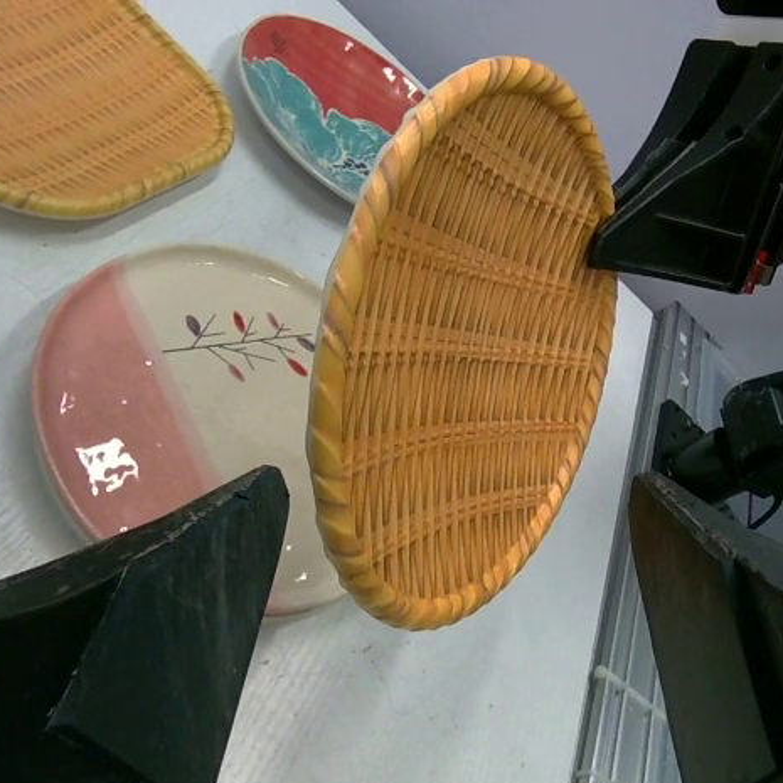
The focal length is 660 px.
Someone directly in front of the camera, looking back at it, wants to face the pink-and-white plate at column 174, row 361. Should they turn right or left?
right
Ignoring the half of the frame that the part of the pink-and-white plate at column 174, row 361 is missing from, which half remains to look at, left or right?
left
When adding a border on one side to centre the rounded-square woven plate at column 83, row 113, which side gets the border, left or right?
left
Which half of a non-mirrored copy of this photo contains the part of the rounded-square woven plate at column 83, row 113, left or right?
left
